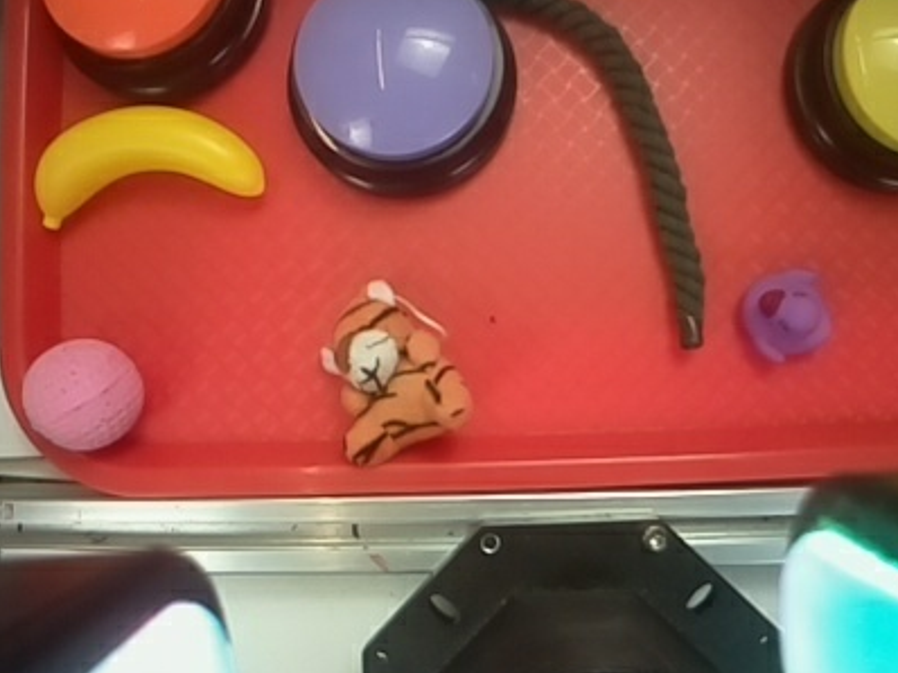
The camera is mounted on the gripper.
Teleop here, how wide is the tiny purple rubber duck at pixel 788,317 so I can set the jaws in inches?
about 1.3 inches

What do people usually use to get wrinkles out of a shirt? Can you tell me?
A clothes iron

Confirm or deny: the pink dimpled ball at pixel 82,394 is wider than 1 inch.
yes

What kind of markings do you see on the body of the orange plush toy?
Dark stripes

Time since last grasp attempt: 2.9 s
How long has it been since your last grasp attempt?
It has been 2.9 seconds since my last grasp attempt.

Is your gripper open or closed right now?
My gripper is open, with its fingers wide apart.

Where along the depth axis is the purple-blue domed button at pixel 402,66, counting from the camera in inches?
about 10.4 inches

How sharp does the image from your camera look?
Slightly soft and blurry

